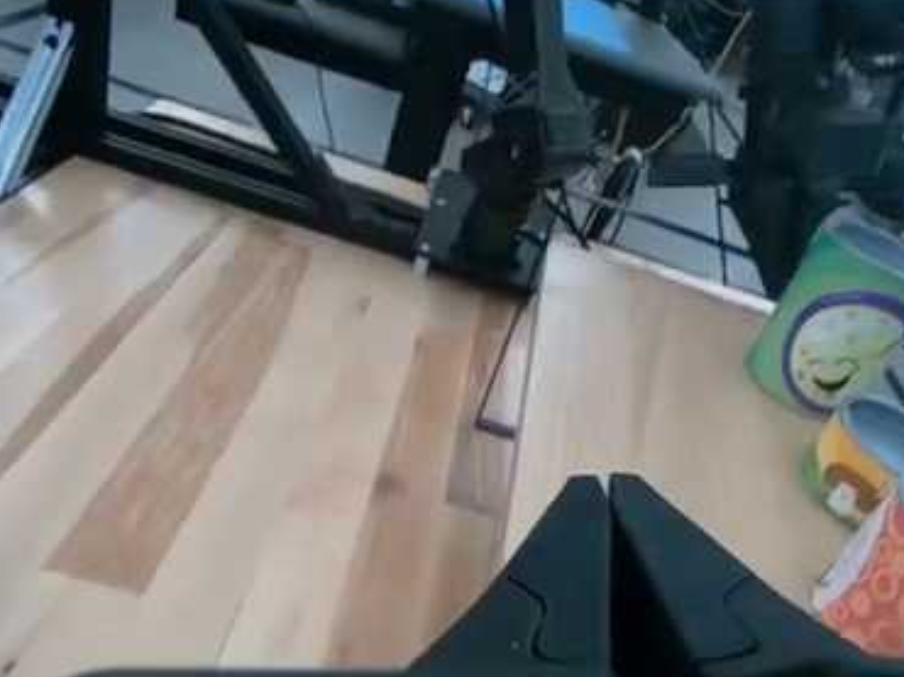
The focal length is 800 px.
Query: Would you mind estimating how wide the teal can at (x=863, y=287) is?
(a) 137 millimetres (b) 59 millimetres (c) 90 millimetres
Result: b
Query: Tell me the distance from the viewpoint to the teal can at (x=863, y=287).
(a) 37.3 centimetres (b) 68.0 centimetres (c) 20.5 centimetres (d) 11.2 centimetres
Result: a
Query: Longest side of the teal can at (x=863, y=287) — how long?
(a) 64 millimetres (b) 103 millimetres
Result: b
